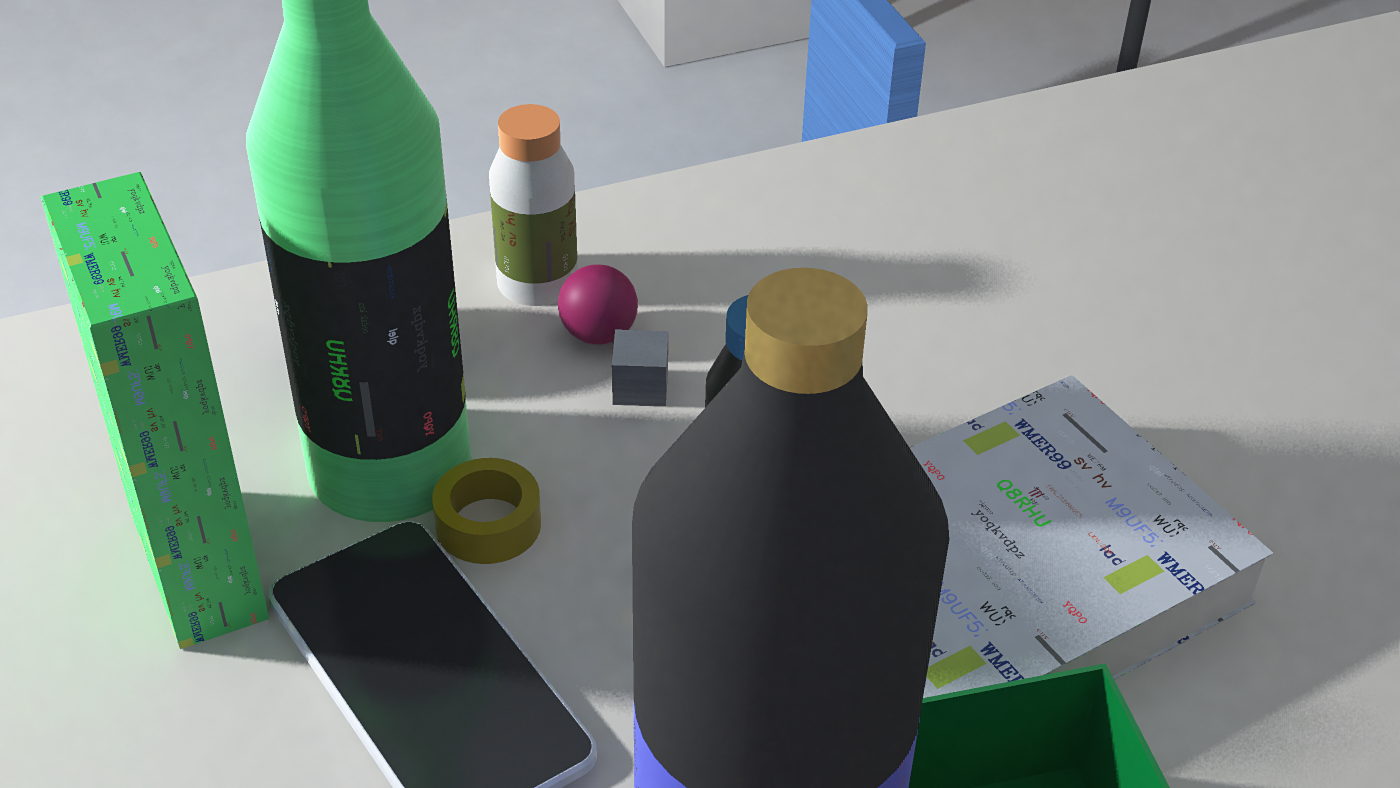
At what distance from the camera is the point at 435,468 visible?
80.3 cm

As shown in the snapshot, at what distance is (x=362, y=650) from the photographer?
2.452 feet

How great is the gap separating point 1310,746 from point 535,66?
208.4cm

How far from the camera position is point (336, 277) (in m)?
0.715

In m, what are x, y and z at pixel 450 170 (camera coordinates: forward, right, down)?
(2.463, -0.342, -0.306)

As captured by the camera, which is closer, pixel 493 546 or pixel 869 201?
pixel 493 546

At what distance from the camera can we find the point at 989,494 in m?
0.786

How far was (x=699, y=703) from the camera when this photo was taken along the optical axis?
19.52 inches

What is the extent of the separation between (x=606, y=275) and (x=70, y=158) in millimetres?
1804

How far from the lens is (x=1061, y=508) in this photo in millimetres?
781

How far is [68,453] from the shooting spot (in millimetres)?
840

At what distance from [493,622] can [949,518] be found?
200 mm

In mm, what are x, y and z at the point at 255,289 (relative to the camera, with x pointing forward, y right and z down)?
(930, -230, -54)

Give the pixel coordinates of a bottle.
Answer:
(786, 567)

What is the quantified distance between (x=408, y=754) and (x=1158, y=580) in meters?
0.316

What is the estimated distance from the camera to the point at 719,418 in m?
0.467

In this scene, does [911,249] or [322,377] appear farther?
[911,249]

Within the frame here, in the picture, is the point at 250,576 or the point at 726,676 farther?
the point at 250,576

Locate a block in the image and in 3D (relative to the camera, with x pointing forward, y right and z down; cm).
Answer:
(640, 368), at (85.4, -2.8, -1.2)
